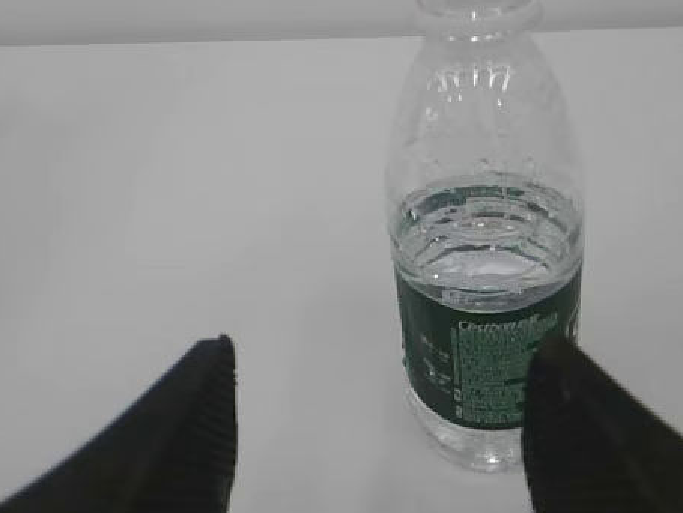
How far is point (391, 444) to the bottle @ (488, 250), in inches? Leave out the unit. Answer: 4
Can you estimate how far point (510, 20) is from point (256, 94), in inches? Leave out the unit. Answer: 13
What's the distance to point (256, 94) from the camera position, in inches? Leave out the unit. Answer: 19
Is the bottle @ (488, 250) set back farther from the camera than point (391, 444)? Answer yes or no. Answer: No.
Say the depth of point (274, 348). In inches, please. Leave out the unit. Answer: 13
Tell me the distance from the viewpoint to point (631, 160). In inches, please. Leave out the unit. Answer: 15
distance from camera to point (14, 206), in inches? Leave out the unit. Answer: 17
